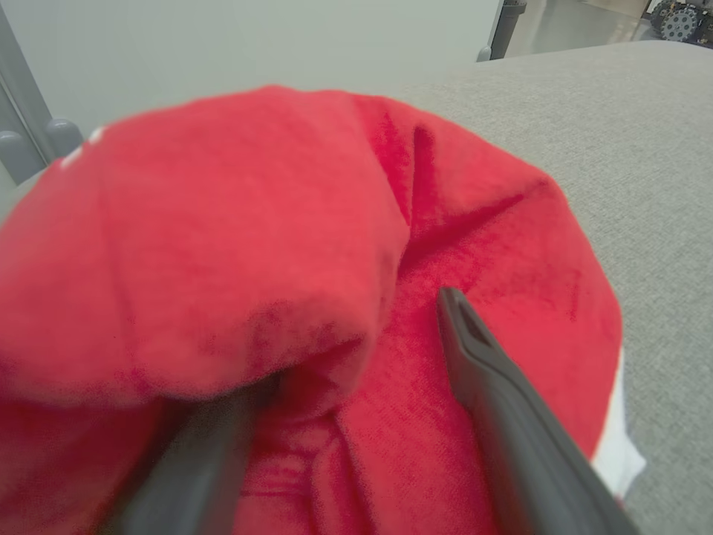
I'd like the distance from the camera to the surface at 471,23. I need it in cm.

The depth is 85.8 cm.

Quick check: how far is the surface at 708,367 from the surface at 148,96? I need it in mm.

~687 mm

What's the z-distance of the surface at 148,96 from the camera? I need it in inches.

It's about 21.6 in away.

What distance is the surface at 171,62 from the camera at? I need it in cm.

It's roughly 53.9 cm from the lens.

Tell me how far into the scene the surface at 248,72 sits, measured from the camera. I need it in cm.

About 61.9 cm from the camera.

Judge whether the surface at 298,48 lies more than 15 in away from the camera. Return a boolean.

true

